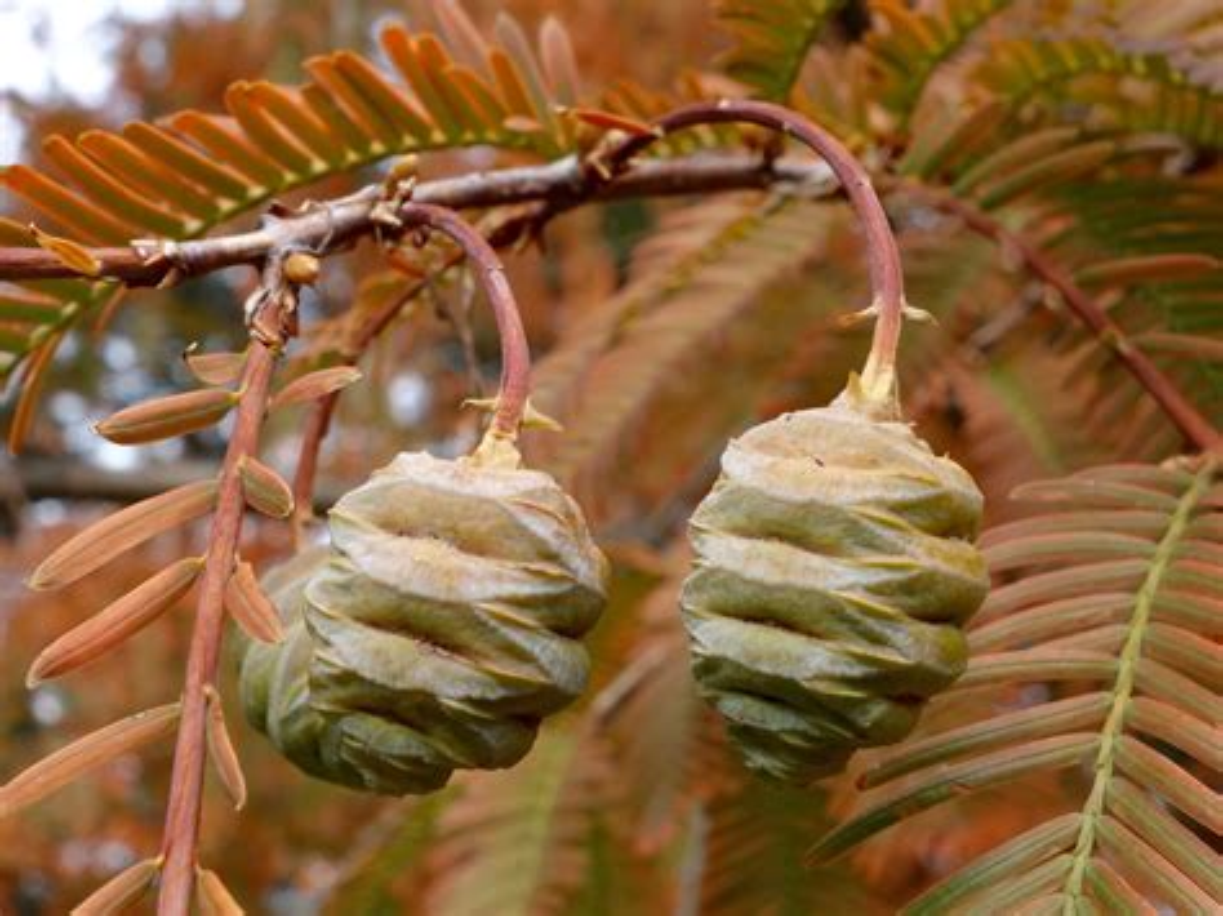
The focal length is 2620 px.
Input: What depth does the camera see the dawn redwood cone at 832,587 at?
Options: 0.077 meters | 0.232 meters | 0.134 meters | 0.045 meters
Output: 0.134 meters
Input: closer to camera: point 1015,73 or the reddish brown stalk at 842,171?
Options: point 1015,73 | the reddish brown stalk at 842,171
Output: the reddish brown stalk at 842,171
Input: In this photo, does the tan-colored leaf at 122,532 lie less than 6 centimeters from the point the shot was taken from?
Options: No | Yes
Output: No
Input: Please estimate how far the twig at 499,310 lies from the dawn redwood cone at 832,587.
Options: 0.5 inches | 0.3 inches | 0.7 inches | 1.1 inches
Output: 1.1 inches
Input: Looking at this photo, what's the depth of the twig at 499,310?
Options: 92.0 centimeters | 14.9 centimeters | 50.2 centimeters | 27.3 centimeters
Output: 14.9 centimeters
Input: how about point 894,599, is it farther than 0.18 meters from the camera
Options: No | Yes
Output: No
